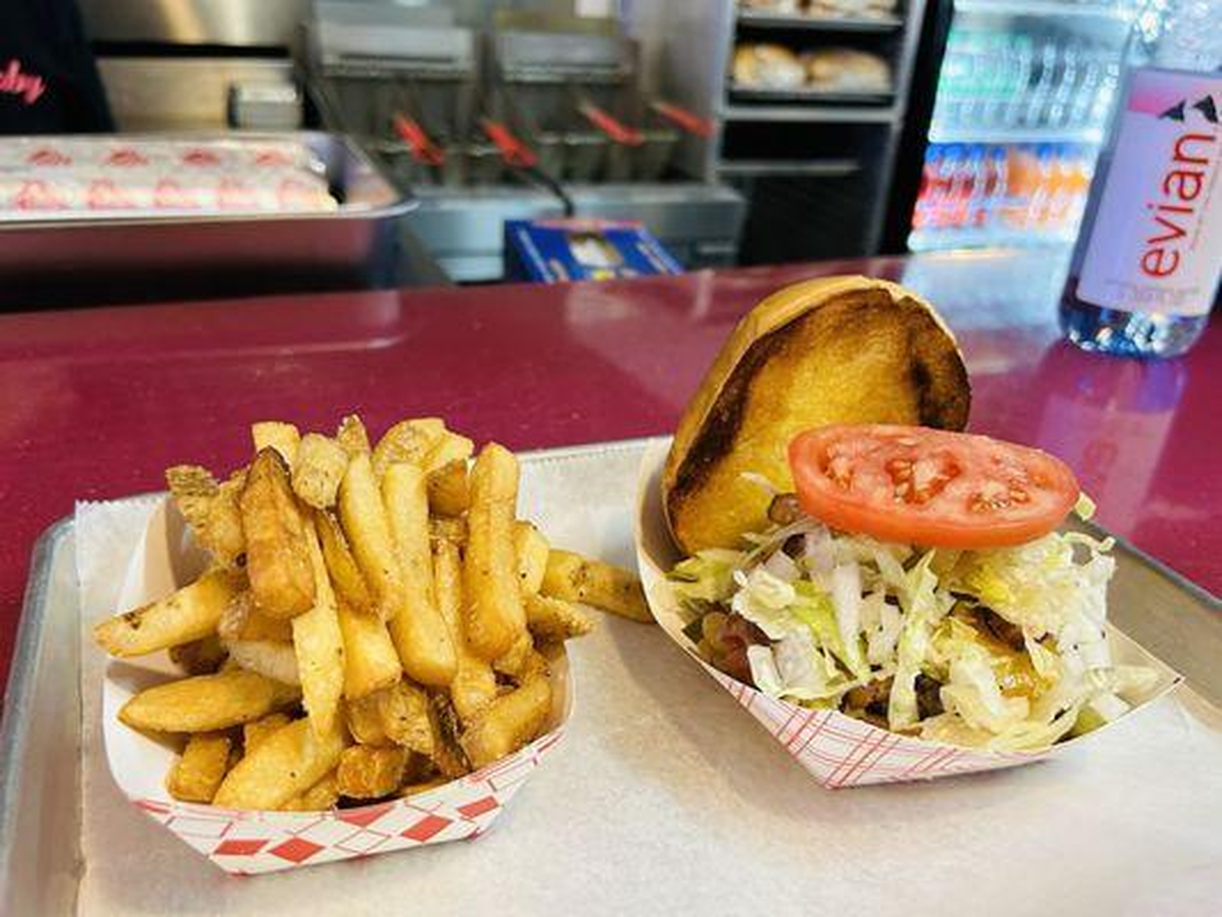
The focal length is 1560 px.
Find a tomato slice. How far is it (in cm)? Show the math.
Pixel: (929, 487)
Edges: (789, 466), (1076, 500)
Apparent size = √((1076 − 789)² + (500 − 466)²) = 289 px
Actual size ≈ 8.3 cm
Depth = focal length × actual size / apparent size = 1560 × 8.3 / 289 = 44.8 cm
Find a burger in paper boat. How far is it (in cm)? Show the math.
Pixel: (881, 553)
Edges: (716, 361), (1060, 750)
Apparent size = √((1060 − 716)² + (750 − 361)²) = 519 px
Actual size ≈ 15.2 cm
Depth = focal length × actual size / apparent size = 1560 × 15.2 / 519 = 45.7 cm
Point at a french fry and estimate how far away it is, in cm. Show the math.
Pixel: (418, 581)
Edges: (400, 464), (429, 684)
Apparent size = √((429 − 400)² + (684 − 464)²) = 222 px
Actual size ≈ 5.7 cm
Depth = focal length × actual size / apparent size = 1560 × 5.7 / 222 = 40.1 cm
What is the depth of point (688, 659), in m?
0.49
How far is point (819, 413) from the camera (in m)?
0.50
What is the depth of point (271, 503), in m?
0.39
